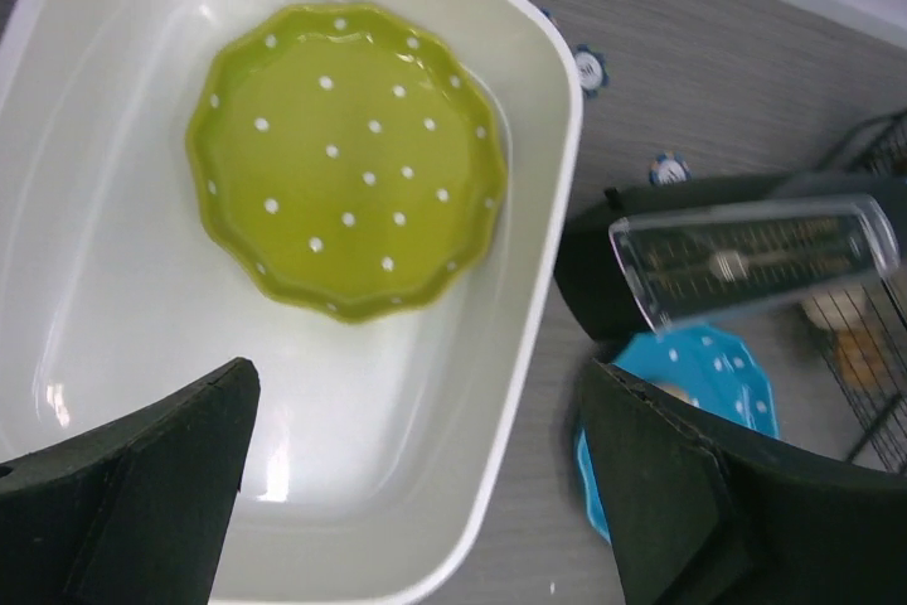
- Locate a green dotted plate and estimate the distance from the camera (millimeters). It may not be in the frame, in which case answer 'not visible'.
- (x=347, y=158), 344 millimeters
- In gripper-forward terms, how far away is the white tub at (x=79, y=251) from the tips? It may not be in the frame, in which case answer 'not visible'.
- 134 millimeters
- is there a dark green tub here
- Nope
